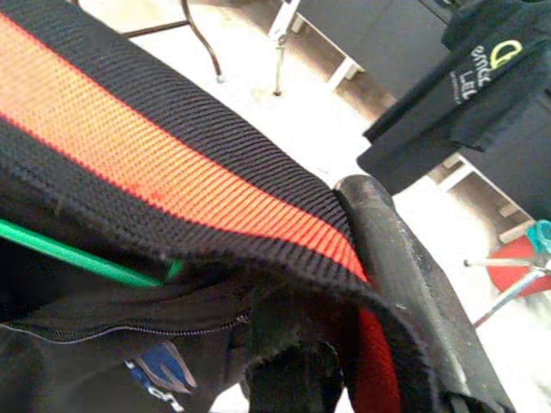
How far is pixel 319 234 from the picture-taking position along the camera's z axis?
0.198 ft

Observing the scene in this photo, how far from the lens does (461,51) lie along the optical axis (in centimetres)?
83.2

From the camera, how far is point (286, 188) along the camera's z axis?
0.214 ft

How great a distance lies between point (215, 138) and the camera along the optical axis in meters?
0.065

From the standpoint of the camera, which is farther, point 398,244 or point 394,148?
point 394,148

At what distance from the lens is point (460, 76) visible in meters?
0.825

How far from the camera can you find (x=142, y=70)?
0.216ft

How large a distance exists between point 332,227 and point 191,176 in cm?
2.7

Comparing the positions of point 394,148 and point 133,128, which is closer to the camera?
point 133,128

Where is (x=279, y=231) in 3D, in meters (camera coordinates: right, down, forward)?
(0.000, 0.005, 0.059)

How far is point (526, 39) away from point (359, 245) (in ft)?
3.059

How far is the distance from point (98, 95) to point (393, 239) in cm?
5.9

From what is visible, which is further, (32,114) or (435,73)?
(435,73)

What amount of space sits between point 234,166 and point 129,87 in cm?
2.4

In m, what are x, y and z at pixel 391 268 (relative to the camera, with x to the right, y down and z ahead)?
(0.020, 0.011, 0.060)

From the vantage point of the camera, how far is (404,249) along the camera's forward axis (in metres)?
0.063

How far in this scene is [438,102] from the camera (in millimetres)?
853

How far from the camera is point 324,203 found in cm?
6.7

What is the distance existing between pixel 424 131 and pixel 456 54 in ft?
0.629

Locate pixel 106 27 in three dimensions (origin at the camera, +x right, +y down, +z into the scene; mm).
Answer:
(-34, -35, 69)
